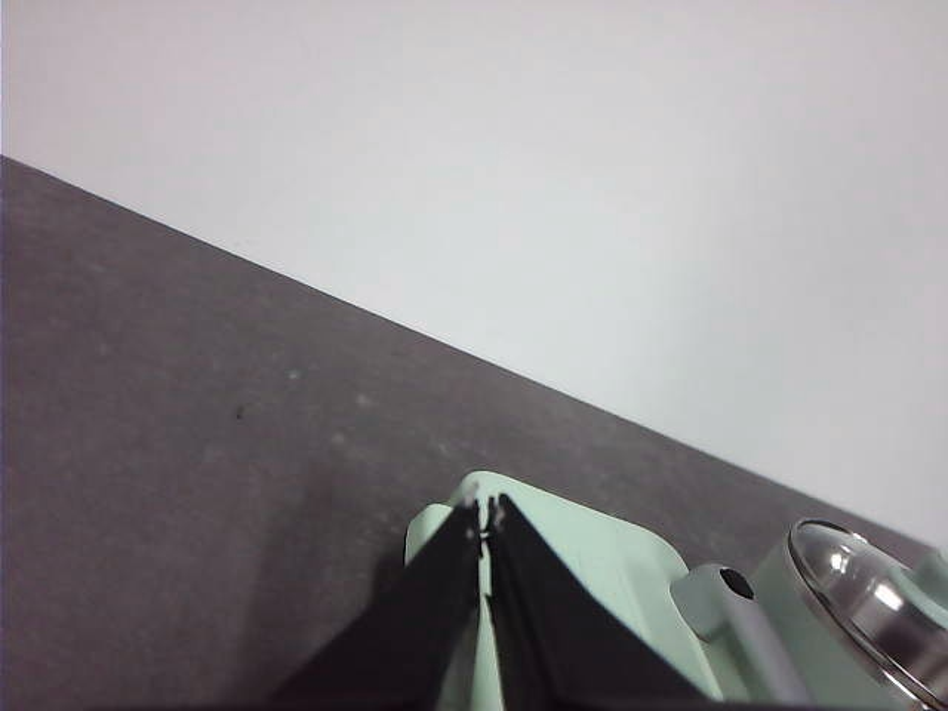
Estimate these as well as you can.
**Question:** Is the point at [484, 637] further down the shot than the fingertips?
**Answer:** yes

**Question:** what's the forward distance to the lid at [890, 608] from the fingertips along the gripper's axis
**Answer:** 203 millimetres

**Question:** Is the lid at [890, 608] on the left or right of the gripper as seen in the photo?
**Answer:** right

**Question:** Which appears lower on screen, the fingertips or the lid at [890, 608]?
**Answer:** the lid at [890, 608]

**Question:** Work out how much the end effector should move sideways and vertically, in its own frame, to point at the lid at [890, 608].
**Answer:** 237 millimetres right, 204 millimetres down

